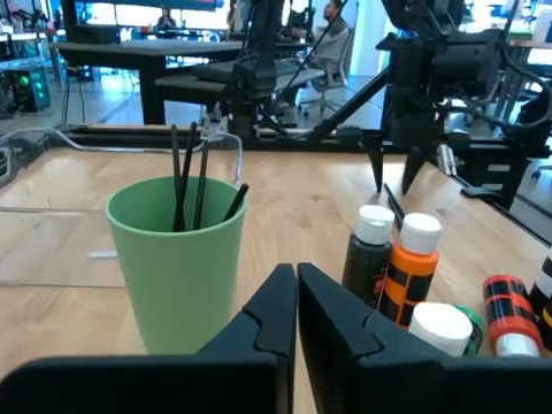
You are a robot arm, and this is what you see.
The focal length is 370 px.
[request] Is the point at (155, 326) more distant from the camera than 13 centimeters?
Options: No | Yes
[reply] Yes
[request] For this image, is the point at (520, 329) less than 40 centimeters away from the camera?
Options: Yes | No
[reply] Yes
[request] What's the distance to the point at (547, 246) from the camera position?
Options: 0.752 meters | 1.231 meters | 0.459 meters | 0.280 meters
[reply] 0.459 meters
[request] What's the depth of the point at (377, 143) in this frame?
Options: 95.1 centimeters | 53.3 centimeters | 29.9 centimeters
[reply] 53.3 centimeters
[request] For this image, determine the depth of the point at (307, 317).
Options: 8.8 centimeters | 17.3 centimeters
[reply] 8.8 centimeters
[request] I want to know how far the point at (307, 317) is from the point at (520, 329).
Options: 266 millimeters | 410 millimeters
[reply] 266 millimeters
